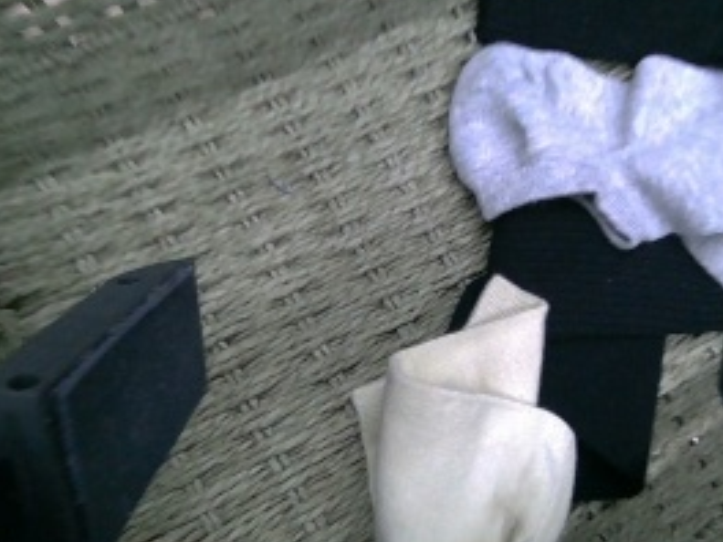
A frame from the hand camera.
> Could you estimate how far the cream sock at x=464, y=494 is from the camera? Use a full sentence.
Along the camera's viewing axis, the cream sock at x=464, y=494 is 16.0 centimeters out.
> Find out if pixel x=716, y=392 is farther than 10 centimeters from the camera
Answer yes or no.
yes
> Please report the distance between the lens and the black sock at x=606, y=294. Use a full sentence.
Measured from the camera, the black sock at x=606, y=294 is 19.3 centimeters away.
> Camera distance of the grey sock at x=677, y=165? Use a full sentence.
Along the camera's viewing axis, the grey sock at x=677, y=165 is 19.3 centimeters out.
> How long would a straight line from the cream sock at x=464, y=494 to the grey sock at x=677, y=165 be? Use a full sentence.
The distance from the cream sock at x=464, y=494 to the grey sock at x=677, y=165 is 13.0 centimeters.
